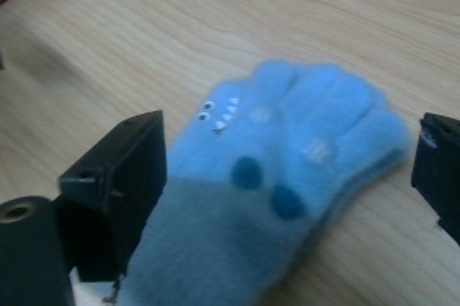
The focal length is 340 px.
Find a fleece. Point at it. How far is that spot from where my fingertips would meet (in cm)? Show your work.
Where the fingertips would meet: pixel (282, 138), depth ≈ 11.2 cm
Fleece: pixel (269, 189), depth ≈ 12.9 cm
Ahead = object depth − fingertip depth = 12.9 − 11.2 = 1.7 cm
Right of the fingertips ≈ -0.4 cm
Down from the fingertips ≈ 2.1 cm
Distance = √(ahead² + right² + down²) = √(1.7² + (-0.4)² + 2.1²) = 2.7 cm
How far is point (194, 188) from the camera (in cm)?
13.3
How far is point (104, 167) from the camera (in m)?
0.067
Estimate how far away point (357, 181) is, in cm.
14.3
